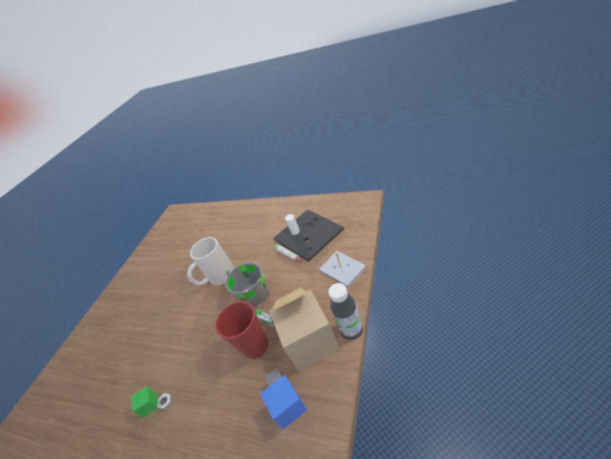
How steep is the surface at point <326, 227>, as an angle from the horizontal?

Roughly 0 deg

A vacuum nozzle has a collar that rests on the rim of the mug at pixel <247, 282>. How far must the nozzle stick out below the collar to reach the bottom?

Roughly 62 mm

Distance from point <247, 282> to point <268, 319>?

Roughly 131 mm

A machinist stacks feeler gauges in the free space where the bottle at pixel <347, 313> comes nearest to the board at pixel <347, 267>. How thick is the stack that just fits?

Roughly 78 mm

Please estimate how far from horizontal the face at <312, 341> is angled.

Roughly 90 deg

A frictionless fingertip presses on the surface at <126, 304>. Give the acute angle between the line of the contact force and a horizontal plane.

Roughly 90 deg

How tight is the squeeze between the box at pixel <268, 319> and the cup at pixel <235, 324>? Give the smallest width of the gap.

Roughly 22 mm

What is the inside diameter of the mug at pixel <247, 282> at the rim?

Roughly 80 mm

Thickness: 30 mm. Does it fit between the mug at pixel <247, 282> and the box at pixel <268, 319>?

No

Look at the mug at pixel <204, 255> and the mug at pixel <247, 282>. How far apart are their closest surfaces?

Roughly 20 mm

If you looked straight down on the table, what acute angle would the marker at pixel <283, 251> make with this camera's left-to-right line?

Roughly 44 deg

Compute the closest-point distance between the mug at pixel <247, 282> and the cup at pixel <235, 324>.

Roughly 54 mm

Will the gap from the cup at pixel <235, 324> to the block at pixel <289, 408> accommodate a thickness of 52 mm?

Yes

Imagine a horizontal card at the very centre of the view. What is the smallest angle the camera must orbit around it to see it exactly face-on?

Roughly 49 deg

